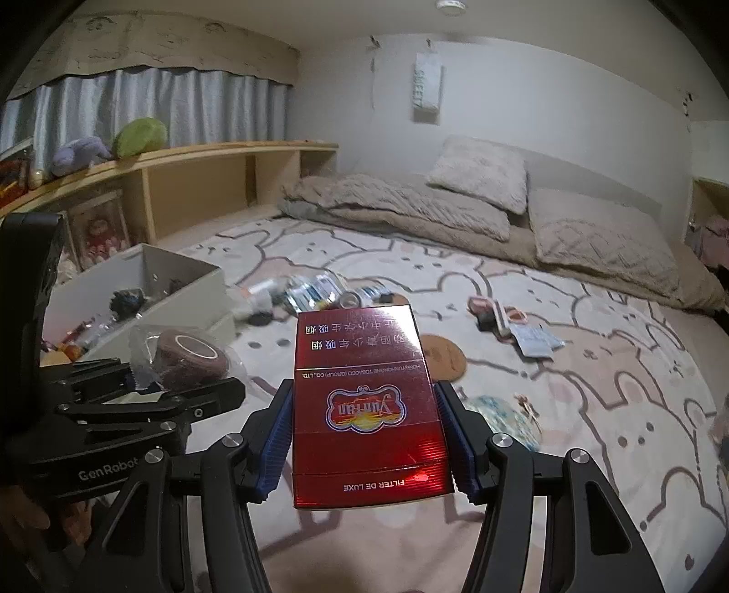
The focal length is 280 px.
What's the camera depth reading for the point at [336, 375]? Tell me briefly.

Close to 0.107 m.

Please tell me whether the point at [368, 370] or the point at [491, 400] is farther from the camera. Tell me briefly.

The point at [491, 400], by depth.

what is distance of the point at [300, 390] to the camera
Answer in a sentence.

The point at [300, 390] sits about 0.103 m away.

How far off is the point at [575, 130] from whoever took this picture? Tell me briefly.

Around 0.787 m.

depth of the point at [189, 249]
Answer in a sentence.

It's roughly 0.651 m from the lens.

